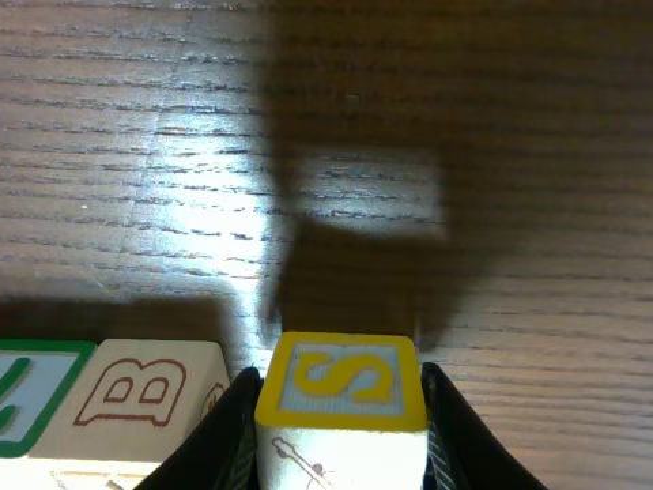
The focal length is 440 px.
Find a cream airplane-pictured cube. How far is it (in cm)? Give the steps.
Position in the image: (342, 421)
Endpoints: (256, 411), (425, 411)
Size in pixels = 425 - 256 = 169 px
Actual size ≈ 3.0 cm
Distance = focal length × actual size / size in pixels = 440 × 3.0 / 169 = 7.8 cm
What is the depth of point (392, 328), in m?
0.099
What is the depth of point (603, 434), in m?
0.116
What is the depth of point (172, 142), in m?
0.077
